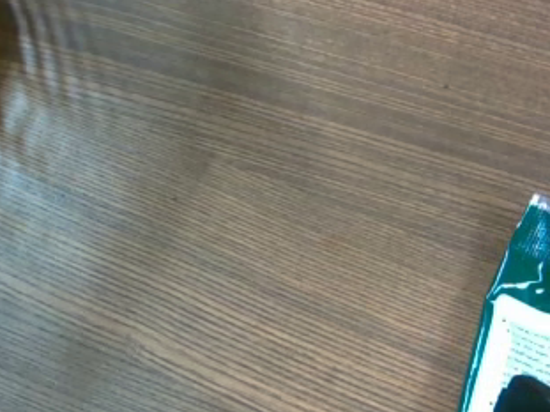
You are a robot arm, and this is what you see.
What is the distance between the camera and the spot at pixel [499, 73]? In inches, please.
I'd estimate 11.6 inches.
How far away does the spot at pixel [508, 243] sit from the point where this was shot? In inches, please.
Its depth is about 10.7 inches.
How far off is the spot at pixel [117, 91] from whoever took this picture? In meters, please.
Depth: 0.282 meters.
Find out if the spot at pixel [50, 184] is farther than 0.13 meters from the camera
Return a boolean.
true
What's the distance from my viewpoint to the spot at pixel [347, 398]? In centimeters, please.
Roughly 25.2 centimeters.
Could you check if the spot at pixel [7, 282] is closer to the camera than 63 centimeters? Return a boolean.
true
